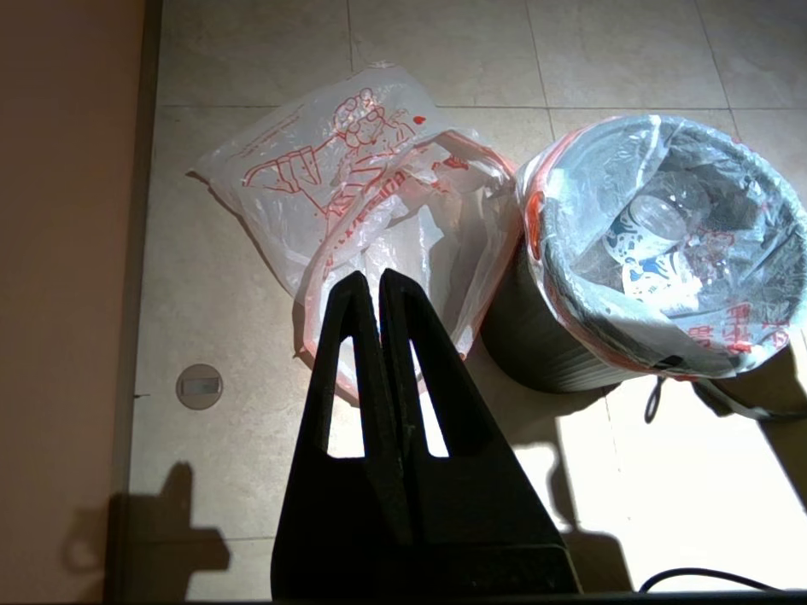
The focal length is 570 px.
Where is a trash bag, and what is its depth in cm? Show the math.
Pixel: (368, 190)
Endpoints: (282, 283), (498, 156)
Span in pixels = sqrt((498 - 282)^2 + (283 - 156)^2) = 251 px
Actual span: about 32.7 cm
Depth = focal length * actual span / span in pixels = 570 * 32.7 / 251 = 74.3 cm
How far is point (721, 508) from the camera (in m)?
0.710
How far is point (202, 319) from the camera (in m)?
0.785
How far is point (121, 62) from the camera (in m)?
0.753
